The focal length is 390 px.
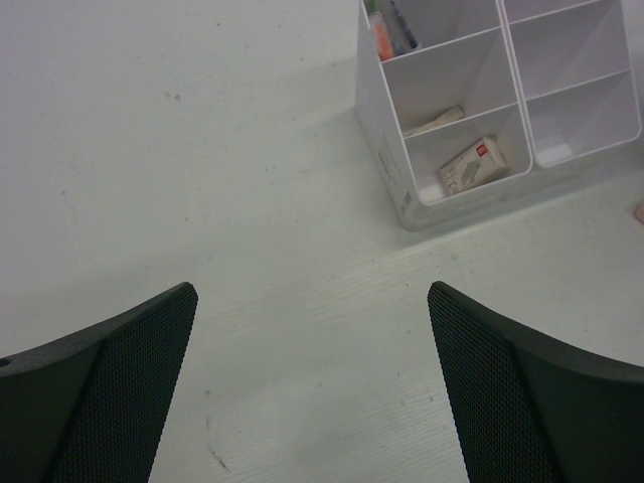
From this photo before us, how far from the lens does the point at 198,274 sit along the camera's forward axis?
0.347m

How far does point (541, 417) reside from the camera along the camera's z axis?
0.076 meters

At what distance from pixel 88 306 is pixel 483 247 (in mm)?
354

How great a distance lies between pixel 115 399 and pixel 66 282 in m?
0.314

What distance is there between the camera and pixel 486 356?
0.099 m

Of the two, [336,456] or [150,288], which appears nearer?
[336,456]

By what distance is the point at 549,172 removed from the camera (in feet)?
1.019

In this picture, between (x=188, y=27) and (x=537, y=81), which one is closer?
(x=537, y=81)

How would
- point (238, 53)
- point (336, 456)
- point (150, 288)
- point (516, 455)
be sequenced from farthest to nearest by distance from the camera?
1. point (238, 53)
2. point (150, 288)
3. point (336, 456)
4. point (516, 455)

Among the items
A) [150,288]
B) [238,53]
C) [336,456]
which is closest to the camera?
[336,456]

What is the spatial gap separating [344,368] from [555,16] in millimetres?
314

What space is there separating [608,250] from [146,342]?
1.275ft

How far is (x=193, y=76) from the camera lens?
40.2 cm

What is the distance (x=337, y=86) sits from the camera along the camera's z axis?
0.398 meters

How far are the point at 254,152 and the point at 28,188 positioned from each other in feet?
0.715

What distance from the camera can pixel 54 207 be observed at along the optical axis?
36.5 cm

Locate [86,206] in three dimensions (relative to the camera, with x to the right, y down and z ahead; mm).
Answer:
(-228, -35, 365)

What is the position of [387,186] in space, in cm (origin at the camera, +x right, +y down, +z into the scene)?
(5.5, -5.3, 35.9)

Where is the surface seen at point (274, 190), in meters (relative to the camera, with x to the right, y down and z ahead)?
(-0.051, -0.050, 0.368)

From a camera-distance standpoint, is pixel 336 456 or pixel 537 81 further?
pixel 537 81

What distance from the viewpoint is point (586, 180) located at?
36.8 cm

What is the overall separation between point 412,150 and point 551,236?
0.162m

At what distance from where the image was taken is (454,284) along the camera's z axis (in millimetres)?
343
